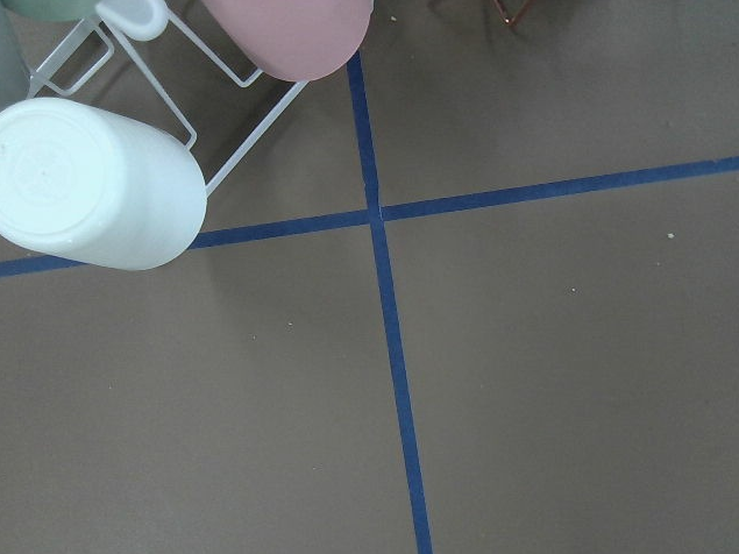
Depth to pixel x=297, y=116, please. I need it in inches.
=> 14.1 in.
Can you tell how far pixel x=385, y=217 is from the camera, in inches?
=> 14.2 in.
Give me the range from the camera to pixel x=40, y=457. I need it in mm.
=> 358 mm.
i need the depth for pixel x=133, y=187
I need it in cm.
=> 20.8 cm.
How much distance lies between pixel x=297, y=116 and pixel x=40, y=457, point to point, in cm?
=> 28.4 cm.
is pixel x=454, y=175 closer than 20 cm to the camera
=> No.
